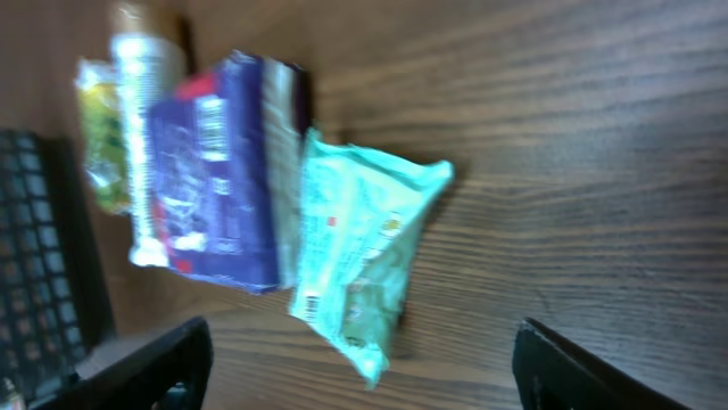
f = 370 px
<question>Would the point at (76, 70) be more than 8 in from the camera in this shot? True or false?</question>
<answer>true</answer>
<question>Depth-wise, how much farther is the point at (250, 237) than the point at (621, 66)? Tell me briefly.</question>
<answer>That's about 3 in.</answer>
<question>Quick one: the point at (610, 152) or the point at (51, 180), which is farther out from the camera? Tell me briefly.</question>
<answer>the point at (51, 180)</answer>
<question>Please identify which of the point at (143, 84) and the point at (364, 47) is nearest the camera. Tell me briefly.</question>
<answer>The closer one is the point at (364, 47).</answer>
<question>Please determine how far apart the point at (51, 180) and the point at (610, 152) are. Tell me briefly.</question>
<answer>It comes to 26 in.</answer>
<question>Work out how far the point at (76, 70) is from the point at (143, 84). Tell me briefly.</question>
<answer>About 12 in, straight-line.</answer>
